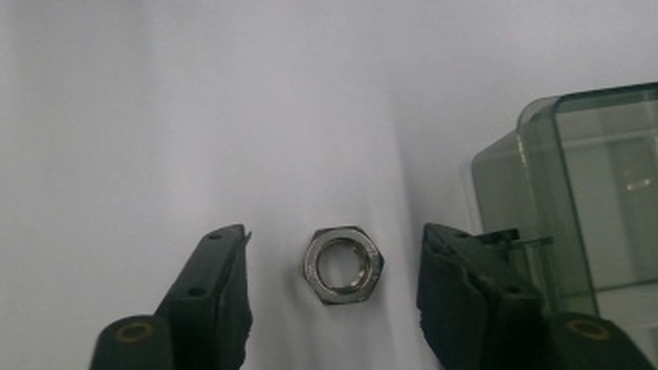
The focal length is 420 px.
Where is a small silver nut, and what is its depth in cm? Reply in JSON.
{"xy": [350, 236], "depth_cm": 11.6}
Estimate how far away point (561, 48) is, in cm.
13.4
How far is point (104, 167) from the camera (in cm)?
12.5
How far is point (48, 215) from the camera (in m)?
0.123
